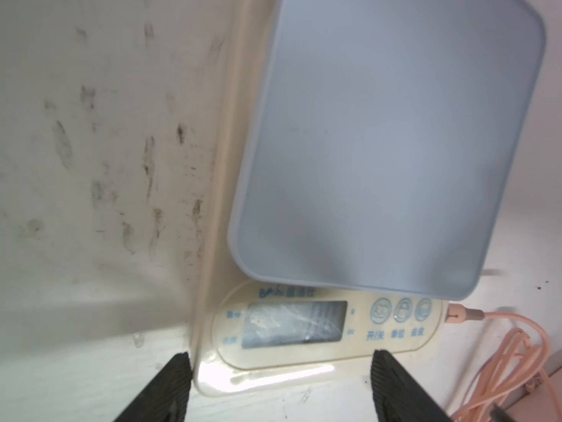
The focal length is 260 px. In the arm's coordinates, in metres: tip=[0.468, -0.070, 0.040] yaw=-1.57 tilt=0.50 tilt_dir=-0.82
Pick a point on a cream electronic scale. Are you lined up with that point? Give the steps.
Cream electronic scale: pixel (317, 351)
Where the gripper would land: (275, 349)
Offset right in the picture ≈ 0.020 m
Offset up in the picture ≈ -0.006 m
Picture right, in the arm's axes = (cos(yaw), sin(yaw)) = (cos(-1.57), sin(-1.57)) = (0.001, -1.000)
Picture up, in the arm's axes = (-sin(yaw), cos(yaw)) = (1.000, 0.001)
Move = offset right · picture right + offset up · picture up = 0.020 · (0.001, -1.000) + (-0.006) · (1.000, 0.001) = (-0.006, -0.020) m
Target = tip + move = (0.468, -0.070) + (-0.006, -0.020) = (0.462, -0.090) m
Length of the move = √((-0.006)² + (-0.020)²) = 0.021 m
Lined up (within 0.02 m)? 0.021 ≥ 0.02, so no
